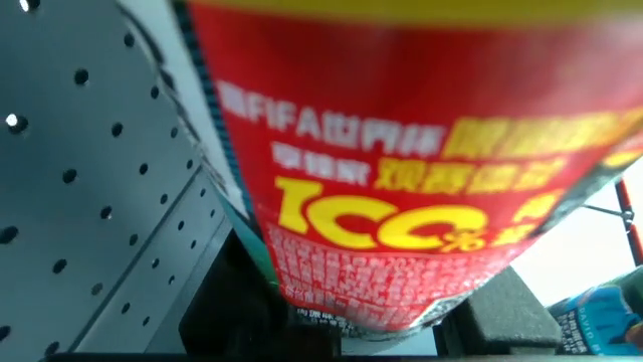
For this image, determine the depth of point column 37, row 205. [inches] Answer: 4.1
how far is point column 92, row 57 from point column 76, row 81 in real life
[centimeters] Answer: 0.9
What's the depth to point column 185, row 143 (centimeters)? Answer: 16.6
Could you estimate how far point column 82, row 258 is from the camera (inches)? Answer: 4.9
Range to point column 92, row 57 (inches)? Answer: 4.2
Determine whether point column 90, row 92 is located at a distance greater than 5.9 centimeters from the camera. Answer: Yes.
